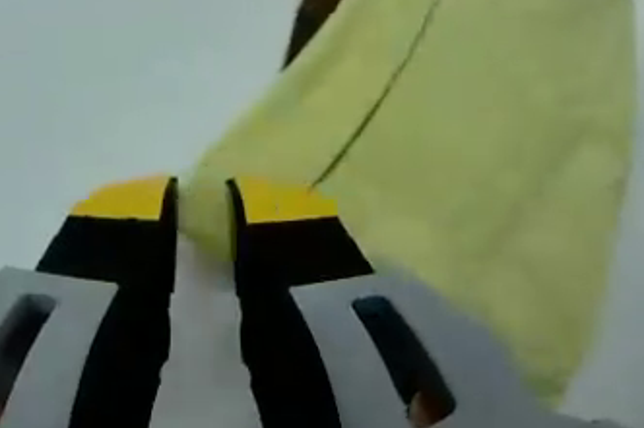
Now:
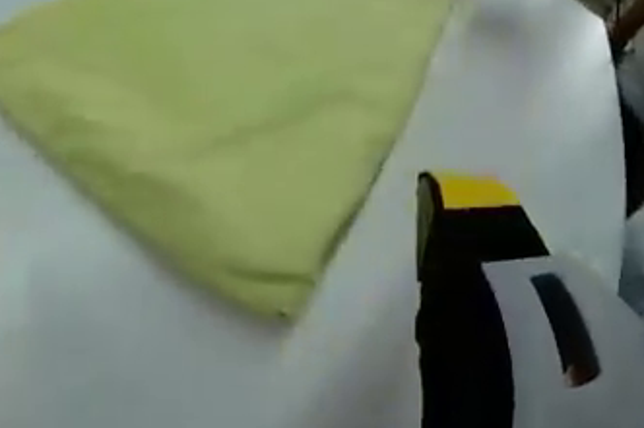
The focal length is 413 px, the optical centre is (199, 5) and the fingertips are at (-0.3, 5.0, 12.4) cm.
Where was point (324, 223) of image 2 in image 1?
[584, 305]
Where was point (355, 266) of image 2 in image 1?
[611, 349]
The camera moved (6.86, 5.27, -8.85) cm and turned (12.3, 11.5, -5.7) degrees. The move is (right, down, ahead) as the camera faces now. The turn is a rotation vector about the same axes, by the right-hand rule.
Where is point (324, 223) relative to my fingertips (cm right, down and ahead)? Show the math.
Match in image 1: (584, 305)
Lens distortion: too large to triangulate
Depth ≈ 16.1 cm
Right of the camera ≈ 5.7 cm
Down from the camera ≈ 9.9 cm
Offset = (right, down, depth) − fingertips = (5.7, 9.9, 16.1) − (-0.3, 5.0, 12.4) = (6.0, 4.9, 3.7) cm
Would closing now pinch that exact spot? no
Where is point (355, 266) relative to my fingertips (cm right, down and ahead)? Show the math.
Match in image 1: (611, 349)
Lens distortion: too large to triangulate
Depth ≈ 14.4 cm
Right of the camera ≈ 6.8 cm
Down from the camera ≈ 11.4 cm
Offset = (right, down, depth) − fingertips = (6.8, 11.4, 14.4) − (-0.3, 5.0, 12.4) = (7.1, 6.4, 2.0) cm
Would closing now pinch that exact spot? no
